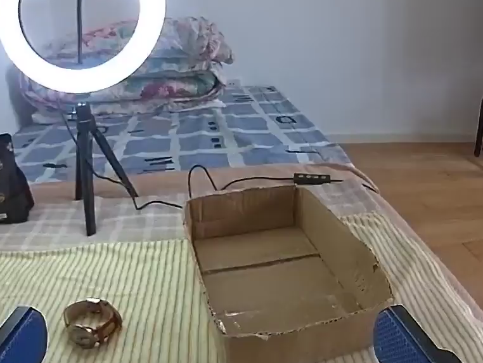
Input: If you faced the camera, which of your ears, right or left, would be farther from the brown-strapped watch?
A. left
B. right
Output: A.
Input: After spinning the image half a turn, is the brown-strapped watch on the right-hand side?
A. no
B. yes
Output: B.
